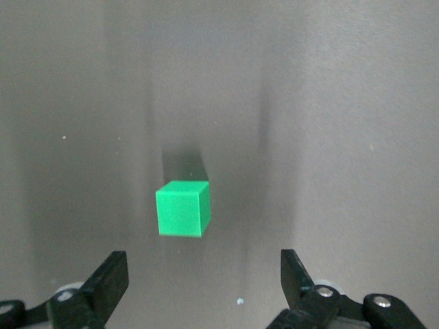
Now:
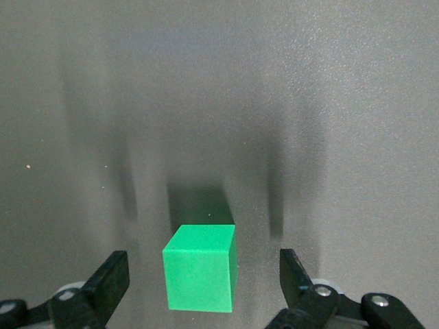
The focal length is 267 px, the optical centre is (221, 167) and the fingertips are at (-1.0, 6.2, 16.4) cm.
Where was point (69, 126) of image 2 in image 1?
[94, 108]
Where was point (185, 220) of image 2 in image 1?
[174, 177]
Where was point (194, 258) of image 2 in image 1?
[177, 199]
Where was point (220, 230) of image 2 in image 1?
[197, 184]
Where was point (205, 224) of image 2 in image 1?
[187, 180]
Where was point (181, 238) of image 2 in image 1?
[169, 186]
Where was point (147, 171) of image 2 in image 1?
[148, 140]
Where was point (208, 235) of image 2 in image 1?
[188, 185]
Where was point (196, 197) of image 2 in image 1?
[181, 161]
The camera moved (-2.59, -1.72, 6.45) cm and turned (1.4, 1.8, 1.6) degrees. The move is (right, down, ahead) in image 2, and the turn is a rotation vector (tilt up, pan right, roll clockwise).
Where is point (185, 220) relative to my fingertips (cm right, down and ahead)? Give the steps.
Match in image 1: (174, 177)
Lens distortion: small
Corrected for the turn = (174, 177) rotated by (-1.4, -1.8, -1.6) degrees = (166, 185)
Disparity in y = 185 - 220 = -35 px
Pixels from centre = 185 - 167 = 18 px
Depth = (focal length × move down - pixels from centre × move ahead) / disparity = (267 × (-1.72) - 18 × 6.45) / (-35) = (-459.24 - 116.1) / (-35) = -575.34 / (-35) = 16.4 cm
Right of the camera = (x - centre x) × depth / focal length = (185 - 221) × 16.4 / 267 = -2.2 cm
Down from the camera = (y - centre y) × depth / focal length = (220 - 167) × 16.4 / 267 = 3.3 cm
From the fingertips = (right, down, depth) - fingertips = (-2.2, 3.3, 16.4) - (-1.0, 6.2, 16.4) = (-1.2, -2.9, 0.0) cm
Is that point where the fingertips would close? no
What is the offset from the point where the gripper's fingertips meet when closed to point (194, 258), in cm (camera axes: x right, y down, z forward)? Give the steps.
Match in image 1: (177, 199)
Lens distortion: small
Corrected for the turn = (177, 199) rotated by (-1.4, -1.8, -1.6) degrees = (169, 207)
Disparity in y = 207 - 258 = -51 px
Pixels from centre = 207 - 167 = 40 px
Depth = (focal length × move down - pixels from centre × move ahead) / disparity = (267 × (-1.72) - 40 × 6.45) / (-51) = (-459.24 - 258) / (-51) = -717.24 / (-51) = 14.1 cm
Right of the camera = (x - centre x) × depth / focal length = (194 - 221) × 14.1 / 267 = -1.4 cm
Down from the camera = (y - centre y) × depth / focal length = (258 - 167) × 14.1 / 267 = 4.8 cm
From the fingertips = (right, down, depth) - fingertips = (-1.4, 4.8, 14.1) - (-1.0, 6.2, 16.4) = (-0.4, -1.4, -2.3) cm
Is that point where the fingertips would close? maybe
